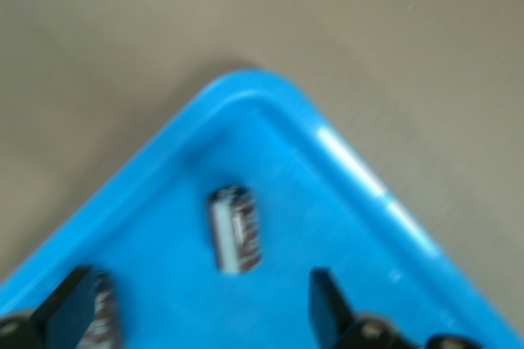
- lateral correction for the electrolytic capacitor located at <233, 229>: right
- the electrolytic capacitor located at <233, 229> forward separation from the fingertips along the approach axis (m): 0.05
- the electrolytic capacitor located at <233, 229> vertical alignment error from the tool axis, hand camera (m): up: 0.01
